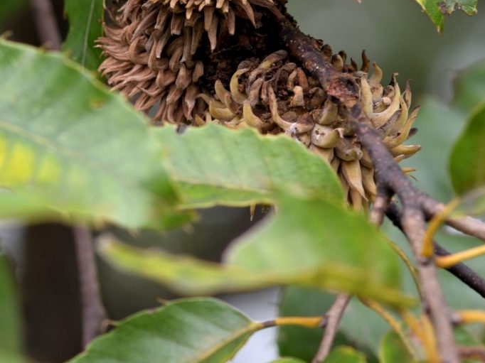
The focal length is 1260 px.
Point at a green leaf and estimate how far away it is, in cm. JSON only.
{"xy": [282, 255], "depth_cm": 19.9}
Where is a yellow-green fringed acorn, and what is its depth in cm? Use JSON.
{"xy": [317, 114], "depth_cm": 27.5}
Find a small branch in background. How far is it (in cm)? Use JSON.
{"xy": [478, 283], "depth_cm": 26.7}
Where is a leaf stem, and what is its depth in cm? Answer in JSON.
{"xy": [476, 251], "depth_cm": 23.0}
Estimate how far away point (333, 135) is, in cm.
26.9
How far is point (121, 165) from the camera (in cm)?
21.5
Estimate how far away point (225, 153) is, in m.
0.248
